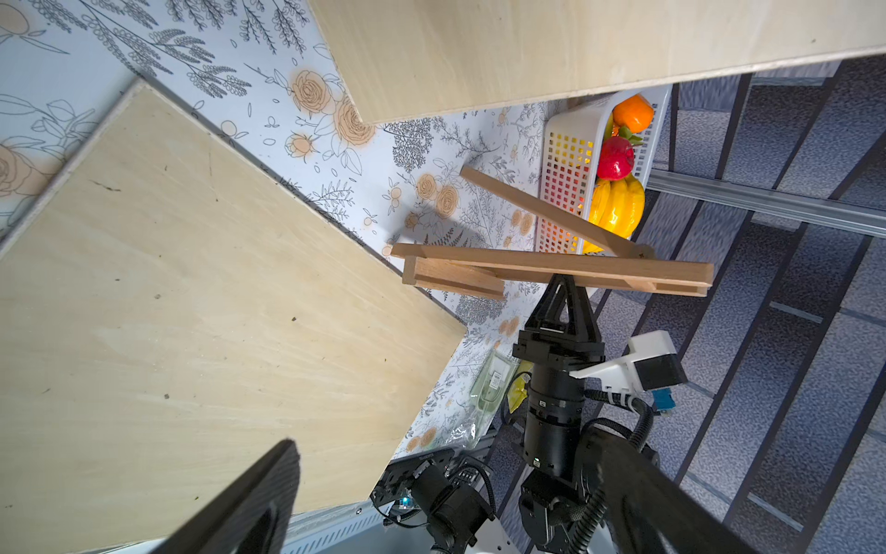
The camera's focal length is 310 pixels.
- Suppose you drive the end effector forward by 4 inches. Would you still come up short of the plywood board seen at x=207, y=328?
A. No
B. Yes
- B. Yes
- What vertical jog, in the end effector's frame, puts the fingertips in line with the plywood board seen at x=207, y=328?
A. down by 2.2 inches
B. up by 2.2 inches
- A. down by 2.2 inches
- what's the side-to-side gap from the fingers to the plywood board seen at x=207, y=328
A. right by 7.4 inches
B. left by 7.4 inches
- B. left by 7.4 inches
